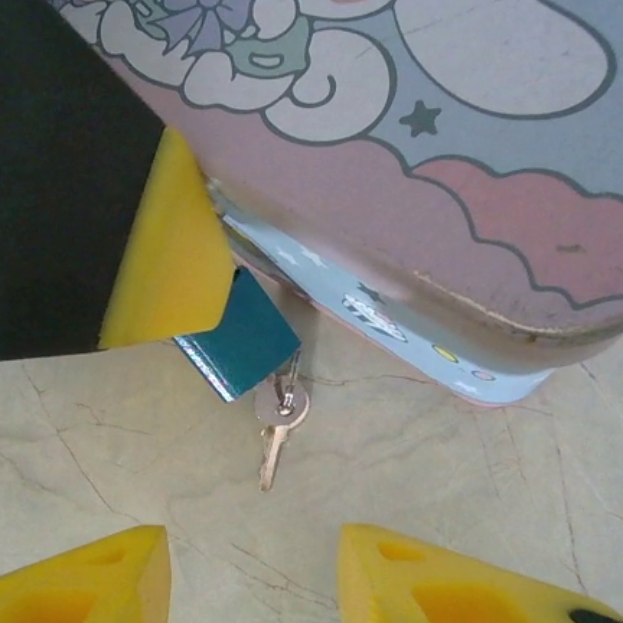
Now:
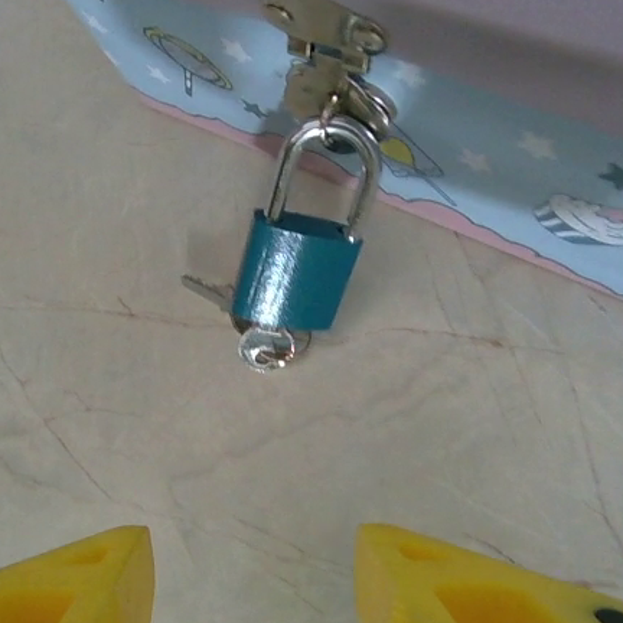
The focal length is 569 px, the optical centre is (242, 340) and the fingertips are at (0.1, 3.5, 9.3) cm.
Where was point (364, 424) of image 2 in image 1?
[357, 464]
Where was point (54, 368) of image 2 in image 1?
[70, 381]
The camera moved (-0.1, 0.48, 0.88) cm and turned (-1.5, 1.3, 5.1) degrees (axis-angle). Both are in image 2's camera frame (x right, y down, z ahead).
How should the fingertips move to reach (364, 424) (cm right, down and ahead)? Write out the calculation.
Match in image 1: (357, 464)
Lens distortion: small
With the camera's turn undone = (357, 464) rotated by (1.5, -1.3, -5.1) degrees = (353, 438)
Shift in y = 438 - 424 = 14 px
Pixels from centre = 438 - 340 = 98 px
Depth = (focal length * move down - pixels from centre * move ahead) / shift = (569 * 0.48 - 98 * 0.88) / 14 = (273.12 - 86.24) / 14 = 186.88 / 14 = 13.3 cm
Right of the camera = (x - centre x) * depth / focal length = (364 - 242) * 13.3 / 569 = 2.9 cm
Down from the camera = (y - centre y) * depth / focal length = (424 - 340) * 13.3 / 569 = 2.0 cm
Offset = (right, down, depth) - fingertips = (2.9, 2.0, 13.3) - (0.1, 3.5, 9.3) = (2.8, -1.5, 4.0) cm
Is that point where the fingertips would close? no
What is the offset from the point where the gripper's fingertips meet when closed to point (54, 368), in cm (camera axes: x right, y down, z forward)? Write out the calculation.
Match in image 1: (70, 381)
Lens distortion: small
With the camera's turn undone = (70, 381) rotated by (1.5, -1.3, -5.1) degrees = (60, 382)
Shift in y = 382 - 368 = 14 px
Pixels from centre = 382 - 340 = 42 px
Depth = (focal length * move down - pixels from centre * move ahead) / shift = (569 * 0.48 - 42 * 0.88) / 14 = (273.12 - 36.96) / 14 = 236.16 / 14 = 16.9 cm
Right of the camera = (x - centre x) * depth / focal length = (54 - 242) * 16.9 / 569 = -5.6 cm
Down from the camera = (y - centre y) * depth / focal length = (368 - 340) * 16.9 / 569 = 0.8 cm
Offset = (right, down, depth) - fingertips = (-5.6, 0.8, 16.9) - (0.1, 3.5, 9.3) = (-5.7, -2.7, 7.6) cm
Is that point where the fingertips would close? no
